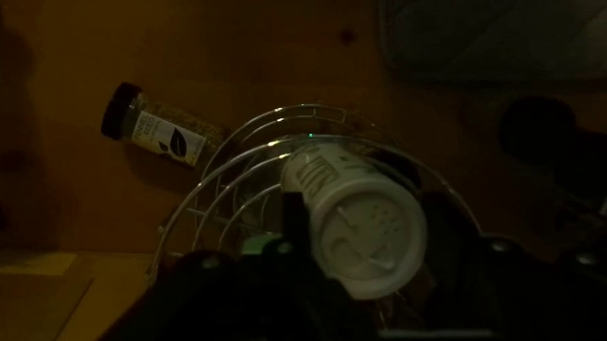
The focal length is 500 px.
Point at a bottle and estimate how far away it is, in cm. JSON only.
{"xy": [361, 235], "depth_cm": 16.1}
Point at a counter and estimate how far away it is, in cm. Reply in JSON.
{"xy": [246, 18], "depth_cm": 38.8}
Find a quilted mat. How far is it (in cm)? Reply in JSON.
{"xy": [489, 39], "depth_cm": 38.4}
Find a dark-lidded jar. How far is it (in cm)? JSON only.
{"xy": [169, 133], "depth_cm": 37.0}
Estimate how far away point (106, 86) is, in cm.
40.2
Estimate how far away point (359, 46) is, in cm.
39.3
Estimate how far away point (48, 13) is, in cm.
38.7
